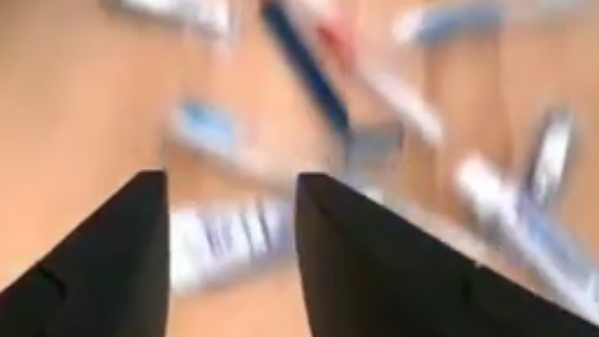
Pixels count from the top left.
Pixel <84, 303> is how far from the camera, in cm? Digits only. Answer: 6.8
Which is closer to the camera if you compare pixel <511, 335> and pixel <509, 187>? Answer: pixel <511, 335>
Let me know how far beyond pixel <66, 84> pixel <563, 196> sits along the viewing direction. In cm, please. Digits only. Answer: 7.0
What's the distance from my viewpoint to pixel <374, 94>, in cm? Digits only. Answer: 42.3
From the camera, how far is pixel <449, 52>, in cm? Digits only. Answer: 46.1
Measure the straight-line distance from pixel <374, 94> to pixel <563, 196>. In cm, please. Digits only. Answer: 11.0
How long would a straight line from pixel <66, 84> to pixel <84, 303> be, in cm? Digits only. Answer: 30.9
